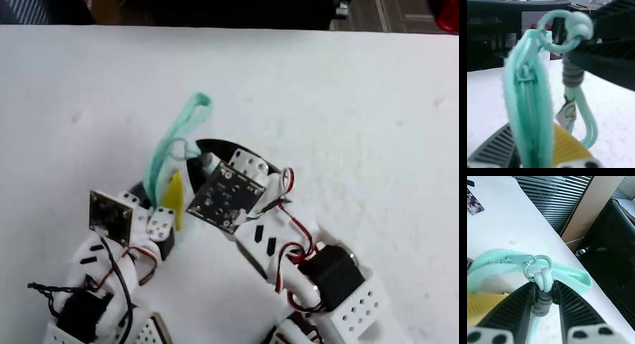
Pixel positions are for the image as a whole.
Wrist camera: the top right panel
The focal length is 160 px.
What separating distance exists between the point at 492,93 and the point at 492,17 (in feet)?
0.82

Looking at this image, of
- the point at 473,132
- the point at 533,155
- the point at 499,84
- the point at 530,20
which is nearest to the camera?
the point at 533,155

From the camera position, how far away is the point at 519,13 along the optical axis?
1.644 ft

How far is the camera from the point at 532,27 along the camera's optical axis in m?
0.59

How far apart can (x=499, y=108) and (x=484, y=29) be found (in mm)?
310

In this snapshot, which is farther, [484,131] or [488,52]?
[488,52]

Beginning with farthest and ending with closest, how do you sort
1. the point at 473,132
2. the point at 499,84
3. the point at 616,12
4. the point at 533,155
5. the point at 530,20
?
the point at 530,20 → the point at 499,84 → the point at 473,132 → the point at 616,12 → the point at 533,155

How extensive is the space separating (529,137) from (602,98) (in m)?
0.38

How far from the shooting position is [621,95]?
451mm

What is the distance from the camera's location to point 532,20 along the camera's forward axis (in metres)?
0.55

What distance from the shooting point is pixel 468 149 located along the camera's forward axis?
0.27 meters

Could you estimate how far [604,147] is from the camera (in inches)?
12.06

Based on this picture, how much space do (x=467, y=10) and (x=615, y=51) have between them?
49.2cm

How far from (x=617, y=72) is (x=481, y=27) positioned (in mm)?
539

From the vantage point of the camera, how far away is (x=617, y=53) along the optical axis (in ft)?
0.27

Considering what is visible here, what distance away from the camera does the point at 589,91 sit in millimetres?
454

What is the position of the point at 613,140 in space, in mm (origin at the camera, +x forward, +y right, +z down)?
(322, 124, 112)

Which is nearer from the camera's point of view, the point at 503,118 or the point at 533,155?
the point at 533,155

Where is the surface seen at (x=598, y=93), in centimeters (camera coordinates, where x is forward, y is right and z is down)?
(44.7, 13.1, 2.8)

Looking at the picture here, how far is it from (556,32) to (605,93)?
12.93 inches

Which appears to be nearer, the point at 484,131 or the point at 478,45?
the point at 484,131

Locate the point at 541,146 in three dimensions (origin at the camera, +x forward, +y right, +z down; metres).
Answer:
(0.081, -0.005, 0.032)
